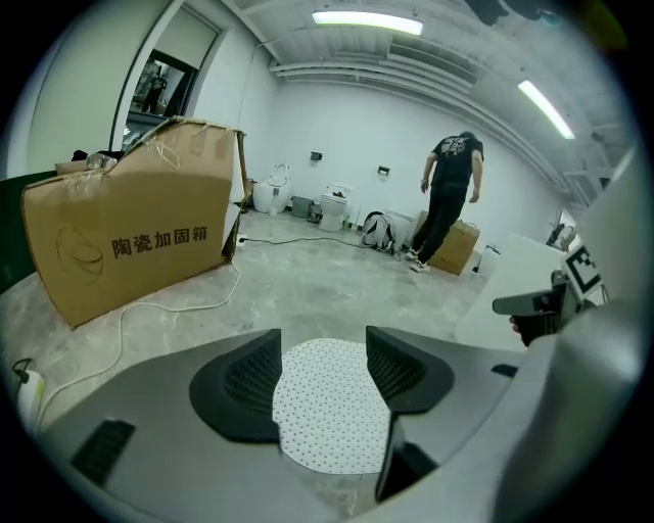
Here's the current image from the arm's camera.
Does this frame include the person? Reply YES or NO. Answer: YES
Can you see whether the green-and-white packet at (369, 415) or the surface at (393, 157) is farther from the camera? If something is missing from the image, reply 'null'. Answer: null
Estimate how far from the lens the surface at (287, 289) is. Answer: 0.70 m
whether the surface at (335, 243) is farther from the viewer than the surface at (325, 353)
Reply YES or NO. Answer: YES
